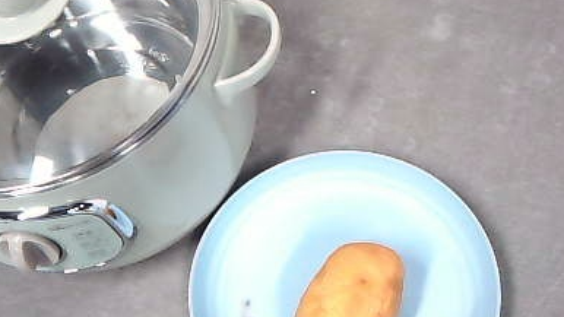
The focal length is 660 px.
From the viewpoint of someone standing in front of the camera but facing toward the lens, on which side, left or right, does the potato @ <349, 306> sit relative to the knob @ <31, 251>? left
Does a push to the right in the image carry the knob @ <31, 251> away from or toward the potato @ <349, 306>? toward
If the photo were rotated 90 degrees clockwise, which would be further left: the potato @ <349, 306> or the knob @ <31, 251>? the potato
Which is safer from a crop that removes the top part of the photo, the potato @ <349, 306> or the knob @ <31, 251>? the potato
